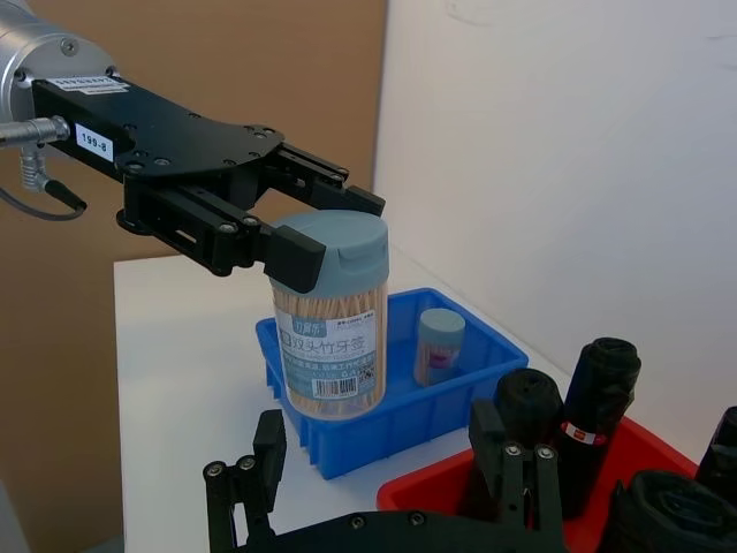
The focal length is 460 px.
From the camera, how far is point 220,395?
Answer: Estimated at 18.7 inches.
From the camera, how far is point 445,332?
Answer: Estimated at 18.8 inches.
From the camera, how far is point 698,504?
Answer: Estimated at 8.2 inches.
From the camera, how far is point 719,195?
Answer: Estimated at 15.3 inches.
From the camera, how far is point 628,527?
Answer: Estimated at 8.2 inches.
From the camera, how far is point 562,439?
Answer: Estimated at 13.9 inches.
